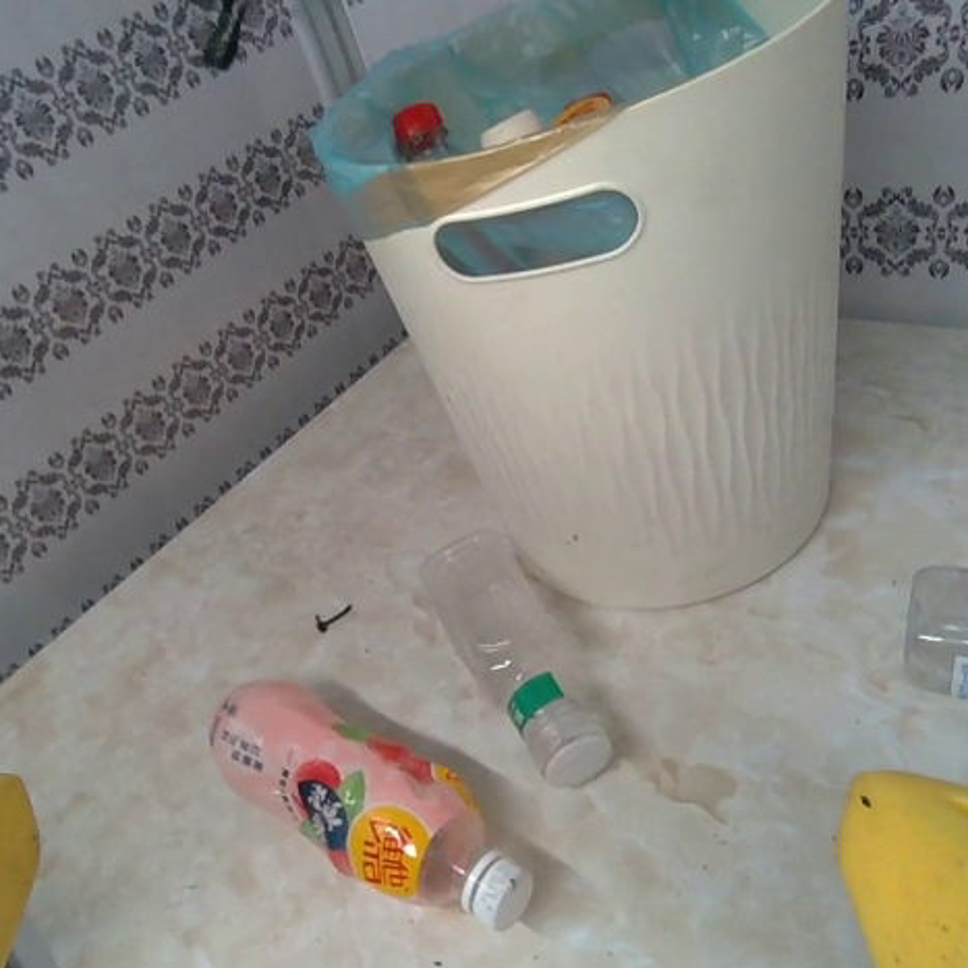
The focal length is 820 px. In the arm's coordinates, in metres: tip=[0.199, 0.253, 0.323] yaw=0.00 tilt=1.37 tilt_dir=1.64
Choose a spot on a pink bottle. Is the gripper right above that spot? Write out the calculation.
Pink bottle: pixel (359, 799)
Spot straight below the gripper: below the image
Error right in the image ≈ -0.123 m
Error up in the image ≈ 0.174 m
Image right, in the arm's axes = (cos(yaw), sin(yaw)) = (cos(0.00), sin(0.00)) = (1.000, 0.000)
Image up, in the arm's axes = (-sin(yaw), cos(yaw)) = (0.000, 1.000)
Move = error right × image right + error up × image up = -0.123 × (1.000, 0.000) + 0.174 × (0.000, 1.000) = (-0.123, 0.174) m
Goal = tip + move = (0.199, 0.253) + (-0.123, 0.174) = (0.076, 0.427) m
Length of the move = √((-0.123)² + 0.174²) = 0.213 m
Lined up (within 0.02 m)? 0.213 ≥ 0.02, so no
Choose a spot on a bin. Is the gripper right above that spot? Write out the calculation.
Bin: pixel (658, 417)
Spot straight below the gripper: below the image
Error right in the image ≈ 0.061 m
Error up in the image ≈ 0.273 m
Image right, in the arm's axes = (cos(yaw), sin(yaw)) = (cos(0.00), sin(0.00)) = (1.000, 0.000)
Image up, in the arm's axes = (-sin(yaw), cos(yaw)) = (0.000, 1.000)
Move = error right × image right + error up × image up = 0.061 × (1.000, 0.000) + 0.273 × (0.000, 1.000) = (0.061, 0.273) m
Goal = tip + move = (0.199, 0.253) + (0.061, 0.273) = (0.260, 0.526) m
Length of the move = √(0.061² + 0.273²) = 0.280 m
Lined up (within 0.02 m)? 0.280 ≥ 0.02, so no
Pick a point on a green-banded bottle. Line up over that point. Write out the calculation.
Green-banded bottle: pixel (506, 645)
Spot straight below the gripper: below the image
Error right in the image ≈ -0.045 m
Error up in the image ≈ 0.260 m
Image right, in the arm's axes = (cos(yaw), sin(yaw)) = (cos(0.00), sin(0.00)) = (1.000, 0.000)
Image up, in the arm's axes = (-sin(yaw), cos(yaw)) = (0.000, 1.000)
Move = error right × image right + error up × image up = -0.045 × (1.000, 0.000) + 0.260 × (0.000, 1.000) = (-0.045, 0.260) m
Goal = tip + move = (0.199, 0.253) + (-0.045, 0.260) = (0.154, 0.513) m
Length of the move = √((-0.045)² + 0.260²) = 0.264 m
Lined up before moving (within 0.02 m)? 0.264 ≥ 0.02, so no
